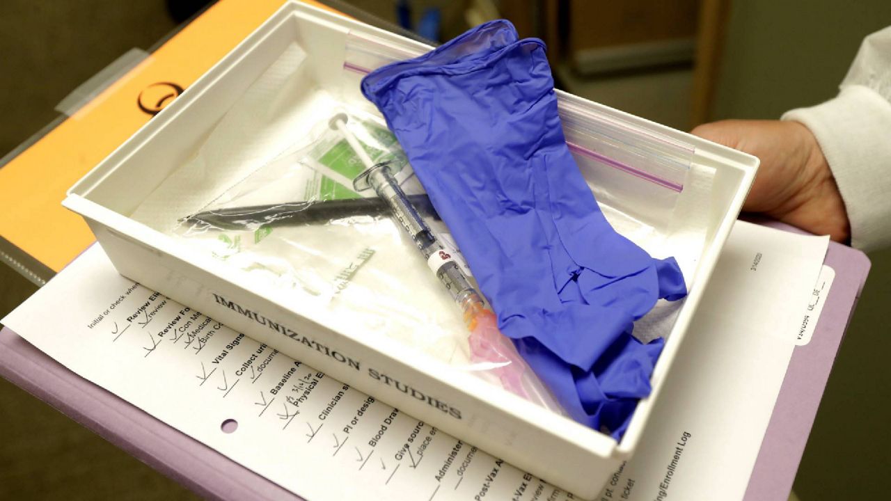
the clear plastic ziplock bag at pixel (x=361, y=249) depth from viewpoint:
462 mm
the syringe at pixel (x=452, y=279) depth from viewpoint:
438 mm
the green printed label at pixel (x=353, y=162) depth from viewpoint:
494 mm
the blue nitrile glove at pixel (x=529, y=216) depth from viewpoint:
444 mm
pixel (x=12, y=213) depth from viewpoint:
499 mm
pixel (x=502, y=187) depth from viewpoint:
450 mm
